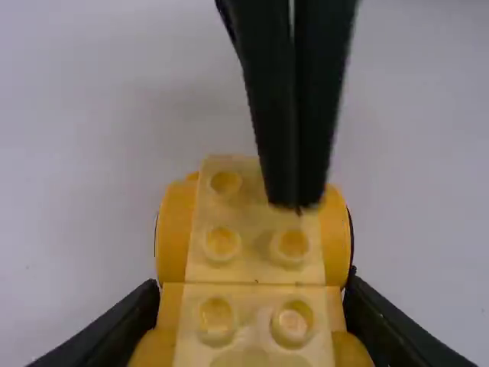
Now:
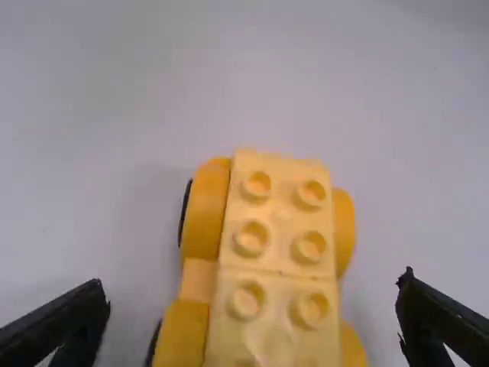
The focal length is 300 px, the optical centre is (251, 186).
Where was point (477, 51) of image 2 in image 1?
[473, 22]
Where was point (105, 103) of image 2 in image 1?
[83, 132]
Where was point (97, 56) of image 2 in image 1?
[76, 89]
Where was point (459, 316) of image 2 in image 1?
on the gripper
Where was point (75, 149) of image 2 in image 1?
[54, 180]
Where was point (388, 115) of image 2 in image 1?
[382, 100]
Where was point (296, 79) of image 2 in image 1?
hidden
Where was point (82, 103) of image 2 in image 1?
[62, 135]
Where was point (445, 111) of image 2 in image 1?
[446, 86]
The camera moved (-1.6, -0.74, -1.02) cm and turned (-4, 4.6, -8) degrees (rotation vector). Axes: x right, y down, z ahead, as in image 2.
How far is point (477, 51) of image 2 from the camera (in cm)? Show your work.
Match in image 1: (473, 22)
Lens distortion: small
With the camera's turn undone = (473, 22) rotated by (4, -4.6, 8) degrees = (466, 35)
Shift in y = 35 - 51 = -16 px
Pixels from centre = 35 - 186 = -151 px
Depth = (focal length * move down - pixels from centre * move ahead) / shift = (300 * (-0.74) - (-151) * (-1.02)) / (-16) = (-222 - 154.02) / (-16) = -376.02 / (-16) = 23.5 cm
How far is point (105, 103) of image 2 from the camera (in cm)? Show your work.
Match in image 1: (83, 132)
Lens distortion: small
With the camera's turn undone = (83, 132) rotated by (4, -4.6, 8) degrees = (58, 80)
Shift in x = 58 - 105 = -47 px
Pixels from centre = 58 - 251 = -193 px
Depth = (focal length * move right - pixels from centre * move ahead) / shift = (300 * (-1.6) - (-193) * (-1.02)) / (-47) = (-480 - 196.86) / (-47) = -676.86 / (-47) = 14.4 cm
